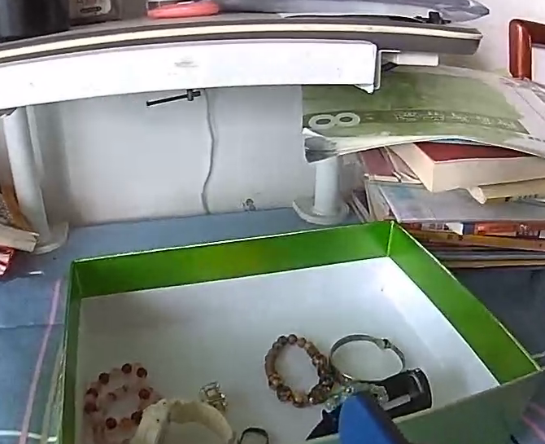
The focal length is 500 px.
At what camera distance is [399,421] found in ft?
0.76

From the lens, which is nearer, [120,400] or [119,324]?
[120,400]

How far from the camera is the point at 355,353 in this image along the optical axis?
38.3 cm

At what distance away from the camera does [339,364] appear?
1.219 feet

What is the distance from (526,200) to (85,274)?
0.41 metres

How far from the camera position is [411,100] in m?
0.43

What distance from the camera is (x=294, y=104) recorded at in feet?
2.04

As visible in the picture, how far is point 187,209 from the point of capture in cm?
64.4

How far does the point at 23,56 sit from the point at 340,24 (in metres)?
0.20

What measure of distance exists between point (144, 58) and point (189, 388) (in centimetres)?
22.5

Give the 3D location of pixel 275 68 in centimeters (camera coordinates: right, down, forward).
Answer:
(0.5, -9.4, 30.0)

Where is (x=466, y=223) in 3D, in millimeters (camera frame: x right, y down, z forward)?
(178, -1, 432)

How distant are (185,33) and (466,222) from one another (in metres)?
0.29

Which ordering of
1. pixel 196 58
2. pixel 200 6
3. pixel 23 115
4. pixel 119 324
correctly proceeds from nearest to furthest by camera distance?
pixel 196 58 < pixel 200 6 < pixel 119 324 < pixel 23 115

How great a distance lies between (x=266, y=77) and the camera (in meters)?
0.30

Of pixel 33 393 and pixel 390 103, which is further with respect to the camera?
pixel 390 103

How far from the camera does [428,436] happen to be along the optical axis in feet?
0.80

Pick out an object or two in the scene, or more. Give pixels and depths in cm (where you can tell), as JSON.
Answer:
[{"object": "small ring", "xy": [254, 439]}, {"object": "red bead bracelet", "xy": [118, 402]}, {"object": "white bangle", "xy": [183, 427]}, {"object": "silver bangle", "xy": [362, 358]}, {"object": "brown bead bracelet", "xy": [297, 370]}, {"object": "white desk shelf", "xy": [171, 44], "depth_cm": 28.2}]
